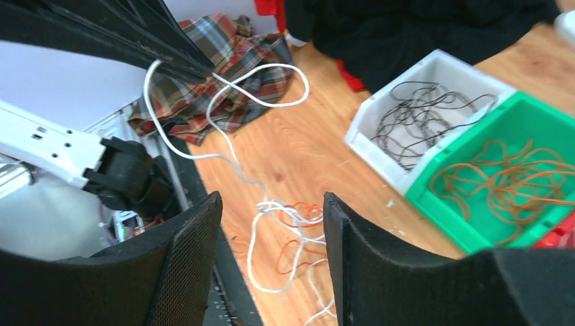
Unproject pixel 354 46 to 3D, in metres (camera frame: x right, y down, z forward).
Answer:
(0.128, -0.210, 0.532)

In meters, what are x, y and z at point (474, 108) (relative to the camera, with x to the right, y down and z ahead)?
(0.267, -0.075, 0.407)

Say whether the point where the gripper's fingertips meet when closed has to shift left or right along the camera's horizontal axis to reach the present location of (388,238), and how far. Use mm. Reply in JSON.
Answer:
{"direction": "right", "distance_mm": 37}

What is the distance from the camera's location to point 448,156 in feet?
1.086

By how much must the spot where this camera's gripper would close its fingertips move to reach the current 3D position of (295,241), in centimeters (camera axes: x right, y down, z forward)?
(2.2, 9.3, 26.0)

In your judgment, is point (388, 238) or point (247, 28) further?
point (247, 28)

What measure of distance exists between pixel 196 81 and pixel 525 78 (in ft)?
1.687

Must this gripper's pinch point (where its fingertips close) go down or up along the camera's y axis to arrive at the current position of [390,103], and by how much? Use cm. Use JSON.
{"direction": "up", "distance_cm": 10.4}

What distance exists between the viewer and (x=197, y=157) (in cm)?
53.7

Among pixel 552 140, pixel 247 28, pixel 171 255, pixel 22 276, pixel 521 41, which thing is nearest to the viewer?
pixel 22 276

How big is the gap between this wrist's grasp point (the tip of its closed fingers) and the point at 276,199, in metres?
0.304

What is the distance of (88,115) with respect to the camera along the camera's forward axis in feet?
2.159

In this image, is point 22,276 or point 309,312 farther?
point 309,312

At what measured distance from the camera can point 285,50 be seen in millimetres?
577

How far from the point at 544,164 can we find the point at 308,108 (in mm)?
341

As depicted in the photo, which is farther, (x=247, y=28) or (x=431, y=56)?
(x=247, y=28)

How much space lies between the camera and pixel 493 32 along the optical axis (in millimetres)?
483

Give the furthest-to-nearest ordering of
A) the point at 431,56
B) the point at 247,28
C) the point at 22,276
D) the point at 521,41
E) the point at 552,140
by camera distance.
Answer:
1. the point at 247,28
2. the point at 521,41
3. the point at 431,56
4. the point at 552,140
5. the point at 22,276

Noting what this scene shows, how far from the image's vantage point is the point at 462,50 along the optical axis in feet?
1.601

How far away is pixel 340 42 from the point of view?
545 mm

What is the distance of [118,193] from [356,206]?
323mm

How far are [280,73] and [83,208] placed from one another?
17.99 inches

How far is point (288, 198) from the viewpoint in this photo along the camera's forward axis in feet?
1.465

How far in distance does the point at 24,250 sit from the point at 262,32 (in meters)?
0.656

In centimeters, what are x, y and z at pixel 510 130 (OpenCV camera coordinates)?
(29.3, -4.0, 37.4)

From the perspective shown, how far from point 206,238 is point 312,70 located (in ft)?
1.681

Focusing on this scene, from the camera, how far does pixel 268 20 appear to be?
0.686 m
